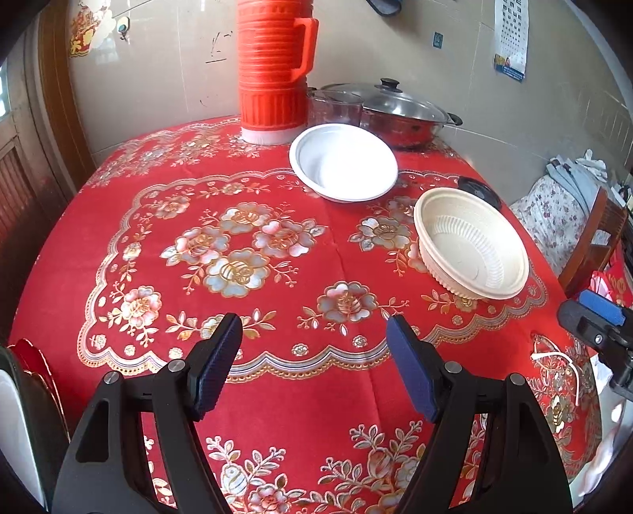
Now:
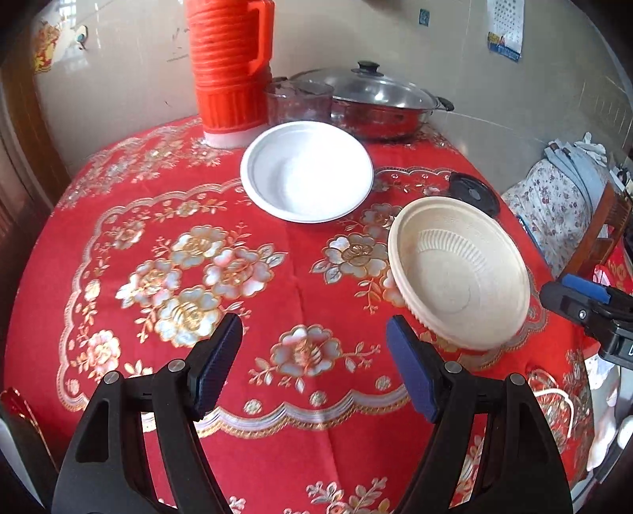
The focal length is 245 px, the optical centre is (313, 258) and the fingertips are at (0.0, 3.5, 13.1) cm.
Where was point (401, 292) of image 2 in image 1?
[424, 260]
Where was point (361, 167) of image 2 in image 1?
[387, 163]
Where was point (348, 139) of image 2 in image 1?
[377, 141]
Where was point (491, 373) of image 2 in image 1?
[500, 334]
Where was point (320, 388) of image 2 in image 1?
[361, 333]
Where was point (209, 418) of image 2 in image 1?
[254, 363]
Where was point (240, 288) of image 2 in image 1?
[287, 250]
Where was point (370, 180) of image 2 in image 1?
[395, 173]
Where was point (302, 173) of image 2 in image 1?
[338, 164]
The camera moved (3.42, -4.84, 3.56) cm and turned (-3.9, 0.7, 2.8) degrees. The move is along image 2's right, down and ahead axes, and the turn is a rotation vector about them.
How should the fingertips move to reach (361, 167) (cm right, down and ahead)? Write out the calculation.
Same point in image 1: (387, 163)
Lens distortion: too large to triangulate
Depth by eye: about 23.9 cm
Right of the camera: about 5.0 cm
Down from the camera: about -9.5 cm
Offset = (right, down, depth) - fingertips = (5.0, -9.5, 23.9) - (0.0, 3.5, 13.1) = (5.0, -13.0, 10.8) cm
If I closed now, would that point be between the fingertips? no
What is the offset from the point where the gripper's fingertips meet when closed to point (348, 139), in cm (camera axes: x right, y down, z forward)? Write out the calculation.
Same point in image 1: (377, 141)
Lens distortion: too large to triangulate
Depth by eye: about 24.7 cm
Right of the camera: about 3.9 cm
Down from the camera: about -13.3 cm
Offset = (right, down, depth) - fingertips = (3.9, -13.3, 24.7) - (0.0, 3.5, 13.1) = (3.9, -16.8, 11.6) cm
If I closed now, would that point be between the fingertips? no
